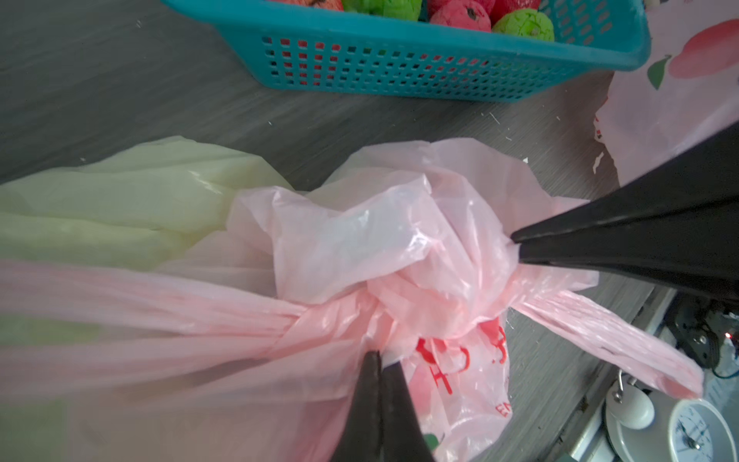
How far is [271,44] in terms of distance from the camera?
161 mm

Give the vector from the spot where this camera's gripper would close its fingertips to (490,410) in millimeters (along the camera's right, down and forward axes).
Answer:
(53, 30, 23)

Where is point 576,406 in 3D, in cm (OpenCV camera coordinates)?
(20.2, 17.1, 25.7)

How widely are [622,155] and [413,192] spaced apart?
321 mm

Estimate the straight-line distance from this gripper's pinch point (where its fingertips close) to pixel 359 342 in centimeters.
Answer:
1.1

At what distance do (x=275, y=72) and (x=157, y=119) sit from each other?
98 mm

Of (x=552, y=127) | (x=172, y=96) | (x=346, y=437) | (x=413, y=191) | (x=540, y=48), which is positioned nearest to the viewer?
(x=346, y=437)

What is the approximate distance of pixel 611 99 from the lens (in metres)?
0.277

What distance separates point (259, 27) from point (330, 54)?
0.181 feet

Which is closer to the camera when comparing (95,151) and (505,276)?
(505,276)

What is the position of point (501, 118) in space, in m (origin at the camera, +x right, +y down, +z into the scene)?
(0.142, -0.109, 0.287)

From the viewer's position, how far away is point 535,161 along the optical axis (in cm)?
29.0

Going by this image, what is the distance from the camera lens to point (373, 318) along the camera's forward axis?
9.6 centimetres

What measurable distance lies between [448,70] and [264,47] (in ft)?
0.442

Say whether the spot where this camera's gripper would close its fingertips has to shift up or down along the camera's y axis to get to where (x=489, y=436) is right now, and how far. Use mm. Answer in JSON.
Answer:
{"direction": "down", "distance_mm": 42}

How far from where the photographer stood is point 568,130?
0.312 m

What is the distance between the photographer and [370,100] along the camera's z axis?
0.249 metres

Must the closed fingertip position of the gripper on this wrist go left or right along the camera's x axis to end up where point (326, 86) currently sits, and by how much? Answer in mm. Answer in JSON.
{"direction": "left", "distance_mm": 41}

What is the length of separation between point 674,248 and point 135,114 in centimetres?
30.0

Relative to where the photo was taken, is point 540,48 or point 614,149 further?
point 614,149

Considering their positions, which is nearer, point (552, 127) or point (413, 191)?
point (413, 191)

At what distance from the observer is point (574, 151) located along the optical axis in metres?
0.309

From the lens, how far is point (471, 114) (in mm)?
278

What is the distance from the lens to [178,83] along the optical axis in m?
0.207

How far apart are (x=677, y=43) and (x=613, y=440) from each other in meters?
0.345

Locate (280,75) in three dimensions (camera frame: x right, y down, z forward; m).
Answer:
(-0.072, -0.107, 0.199)

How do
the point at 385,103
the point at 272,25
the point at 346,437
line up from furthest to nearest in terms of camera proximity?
the point at 385,103 > the point at 272,25 > the point at 346,437
